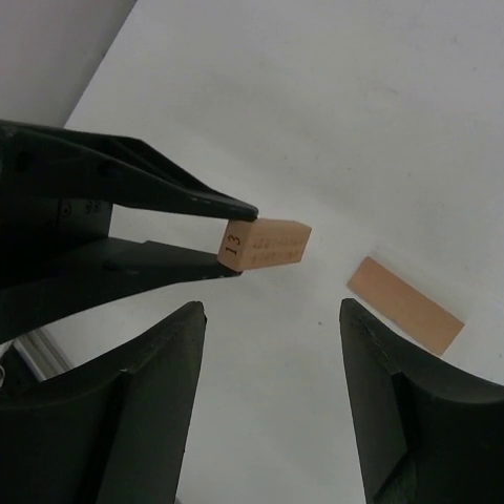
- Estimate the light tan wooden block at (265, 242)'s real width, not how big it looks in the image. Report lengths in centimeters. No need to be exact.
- 3 centimeters, roughly.
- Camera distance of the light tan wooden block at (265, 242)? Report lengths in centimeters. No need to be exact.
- Somewhere near 22 centimeters.
